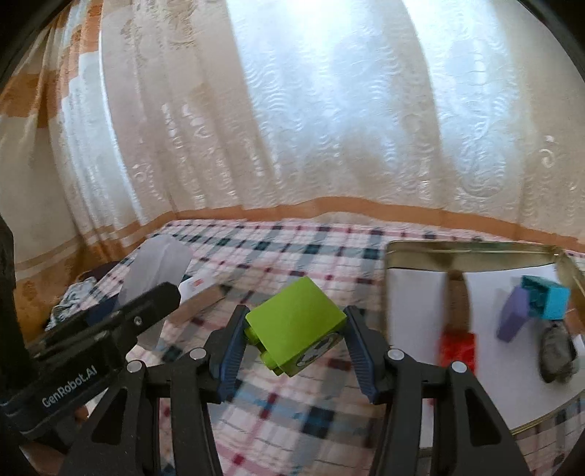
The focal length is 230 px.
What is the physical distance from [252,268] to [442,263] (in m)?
0.248

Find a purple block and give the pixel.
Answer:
[514, 319]

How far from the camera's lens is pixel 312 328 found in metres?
0.097

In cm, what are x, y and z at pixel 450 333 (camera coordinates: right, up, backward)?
(12.5, -6.5, -14.1)

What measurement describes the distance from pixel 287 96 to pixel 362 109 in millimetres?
112

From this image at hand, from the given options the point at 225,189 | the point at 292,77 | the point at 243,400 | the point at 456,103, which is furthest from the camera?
the point at 225,189

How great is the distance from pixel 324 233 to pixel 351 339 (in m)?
0.274

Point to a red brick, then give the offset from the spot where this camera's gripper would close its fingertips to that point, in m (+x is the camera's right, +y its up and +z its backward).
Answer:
(459,348), offset (0.127, -0.038, 0.001)

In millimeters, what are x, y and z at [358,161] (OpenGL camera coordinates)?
(98, 141, -320)

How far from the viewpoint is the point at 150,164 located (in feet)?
1.462

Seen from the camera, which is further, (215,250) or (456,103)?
(215,250)

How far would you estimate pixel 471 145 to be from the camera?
21.2cm

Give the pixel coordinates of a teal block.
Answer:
(547, 300)

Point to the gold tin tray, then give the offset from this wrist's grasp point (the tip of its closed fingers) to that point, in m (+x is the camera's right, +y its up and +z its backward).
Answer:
(475, 253), offset (0.210, 0.036, -0.071)

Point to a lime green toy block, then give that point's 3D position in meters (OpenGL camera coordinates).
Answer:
(296, 326), at (0.001, -0.033, -0.098)

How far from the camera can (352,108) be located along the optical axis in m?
0.273

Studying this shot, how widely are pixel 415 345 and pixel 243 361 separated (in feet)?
0.515

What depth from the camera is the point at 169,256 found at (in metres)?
0.132

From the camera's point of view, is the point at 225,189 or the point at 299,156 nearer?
the point at 299,156

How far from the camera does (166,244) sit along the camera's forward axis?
131mm

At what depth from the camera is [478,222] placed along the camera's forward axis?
0.886ft

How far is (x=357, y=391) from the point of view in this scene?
15.0 cm
